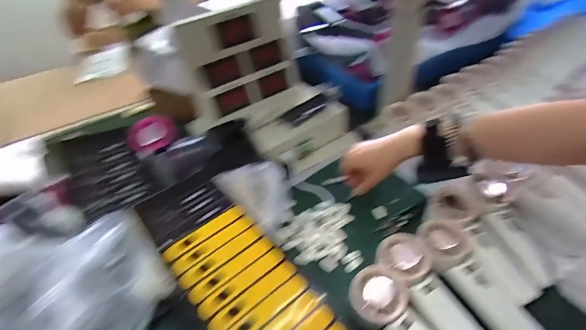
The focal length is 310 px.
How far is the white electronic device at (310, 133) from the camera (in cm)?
58.1
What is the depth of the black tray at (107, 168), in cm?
48.4
